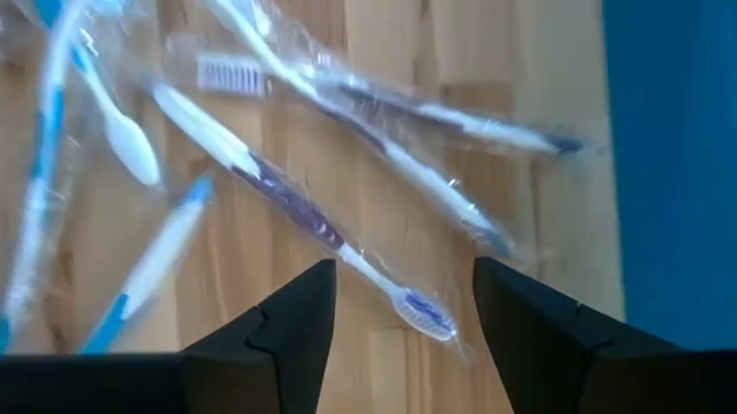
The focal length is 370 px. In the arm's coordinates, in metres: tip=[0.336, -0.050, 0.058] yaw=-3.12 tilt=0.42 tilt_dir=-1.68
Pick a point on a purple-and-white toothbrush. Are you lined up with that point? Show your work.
Purple-and-white toothbrush: at (306, 213)
Spot straight below the gripper: (389, 255)
Error right in the image ≈ -0.040 m
Error up in the image ≈ 0.020 m
Image right, in the arm's axes = (cos(yaw), sin(yaw)) = (cos(-3.12), sin(-3.12)) = (-1.000, -0.022)
Image up, in the arm's axes = (-sin(yaw), cos(yaw)) = (0.022, -1.000)
Move = error right * image right + error up * image up = -0.040 * (-1.000, -0.022) + 0.020 * (0.022, -1.000) = (0.040, -0.019) m
Goal = tip + move = (0.336, -0.050) + (0.040, -0.019) = (0.376, -0.069) m
Length of the move = sqrt(0.040^2 + (-0.019)^2) = 0.044 m
Lined up (within 0.02 m)? 0.044 >= 0.02, so no
